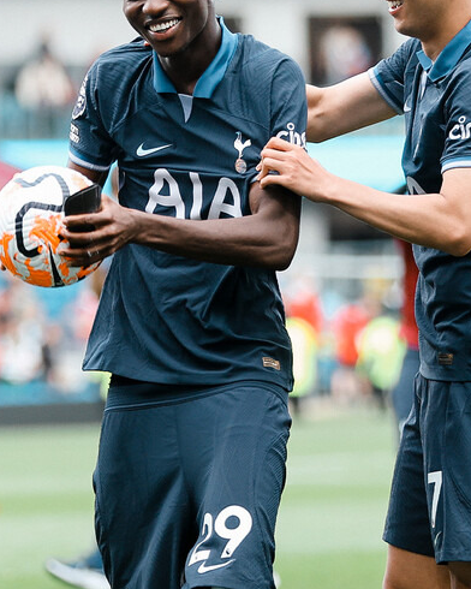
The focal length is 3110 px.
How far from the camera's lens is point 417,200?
25.9ft

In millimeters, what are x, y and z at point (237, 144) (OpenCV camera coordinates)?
(5, -413, 8578)

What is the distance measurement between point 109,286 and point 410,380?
20.7 ft

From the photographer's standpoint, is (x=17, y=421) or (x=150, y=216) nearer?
(x=150, y=216)

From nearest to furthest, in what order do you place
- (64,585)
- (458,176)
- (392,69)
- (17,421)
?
1. (458,176)
2. (392,69)
3. (64,585)
4. (17,421)

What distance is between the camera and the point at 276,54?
29.0 feet

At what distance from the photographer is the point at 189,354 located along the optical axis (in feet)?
27.9

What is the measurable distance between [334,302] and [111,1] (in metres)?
16.7

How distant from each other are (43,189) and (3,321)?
41701 millimetres

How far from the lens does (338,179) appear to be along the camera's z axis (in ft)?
25.9

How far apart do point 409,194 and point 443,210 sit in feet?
2.68

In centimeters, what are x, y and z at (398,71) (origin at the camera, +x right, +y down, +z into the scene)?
(50, -68, 949)

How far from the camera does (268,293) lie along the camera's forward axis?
8.69 meters

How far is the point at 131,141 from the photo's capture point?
876cm

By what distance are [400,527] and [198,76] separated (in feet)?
4.67

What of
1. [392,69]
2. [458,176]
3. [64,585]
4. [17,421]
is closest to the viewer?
[458,176]

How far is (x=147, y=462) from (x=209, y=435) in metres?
0.25

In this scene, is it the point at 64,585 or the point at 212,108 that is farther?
the point at 64,585

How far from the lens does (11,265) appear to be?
8.35m

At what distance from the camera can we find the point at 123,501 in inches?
338

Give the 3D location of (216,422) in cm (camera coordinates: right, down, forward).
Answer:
(-5, 34, 838)

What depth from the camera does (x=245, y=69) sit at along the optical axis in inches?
344
